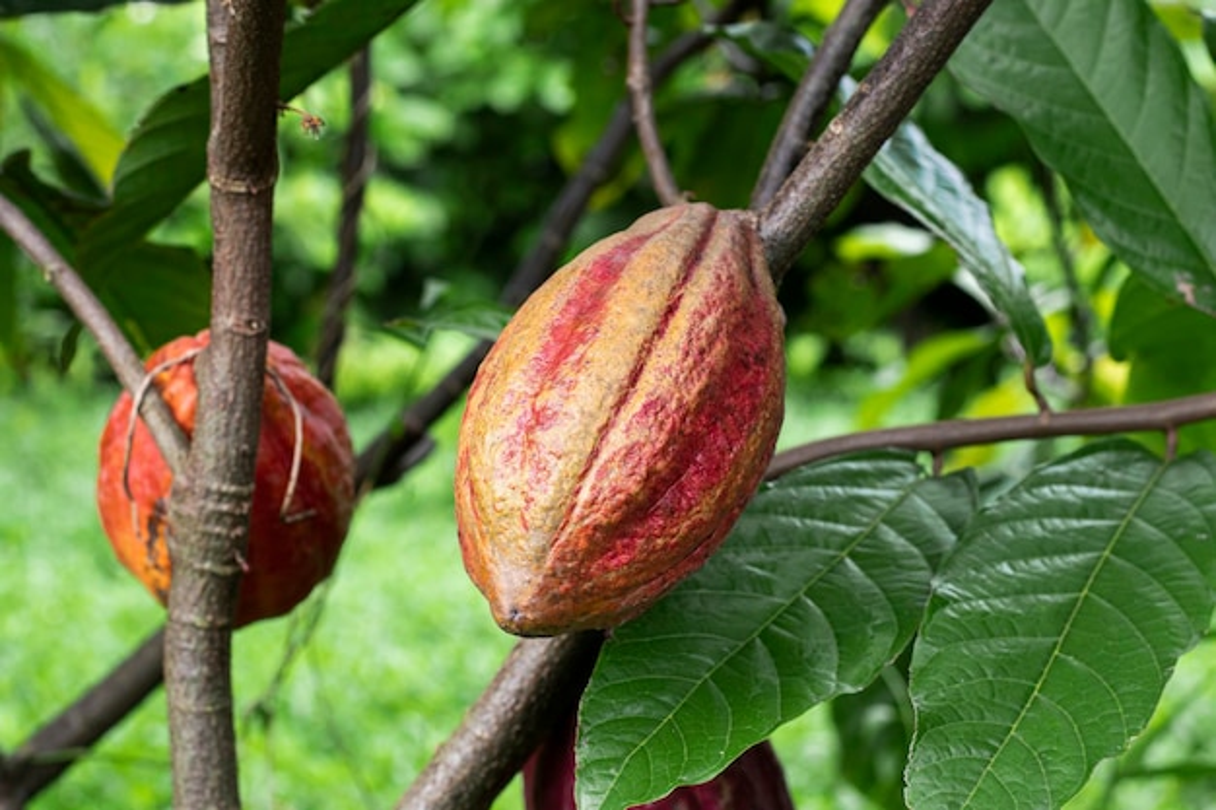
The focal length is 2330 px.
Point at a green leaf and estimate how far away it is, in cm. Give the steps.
Position in the image: (927, 195)
Opposite edges: (764, 24), (1047, 362)
Size in the image = sqrt((1047 - 764)**2 + (362 - 24)**2) = 441 px
Actual size ~ 17.8 cm
Depth = focal length * actual size / size in the image = 2330 * 17.8 / 441 = 94.0 cm
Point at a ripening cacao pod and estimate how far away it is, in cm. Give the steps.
Position in the image: (622, 422)
Opposite edges: (513, 632), (735, 212)
Size in the image = sqrt((735 - 513)**2 + (632 - 212)**2) = 475 px
Actual size ~ 14.3 cm
Depth = focal length * actual size / size in the image = 2330 * 14.3 / 475 = 70.1 cm
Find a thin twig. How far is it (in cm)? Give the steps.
Position in the image: (348, 224)
Opposite edges: (329, 383), (368, 49)
Size in the image = sqrt((368 - 329)**2 + (383 - 49)**2) = 336 px
Actual size ~ 21.4 cm
Depth = focal length * actual size / size in the image = 2330 * 21.4 / 336 = 148.4 cm
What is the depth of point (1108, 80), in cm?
96.4
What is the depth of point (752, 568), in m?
0.841
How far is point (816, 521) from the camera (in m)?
0.872
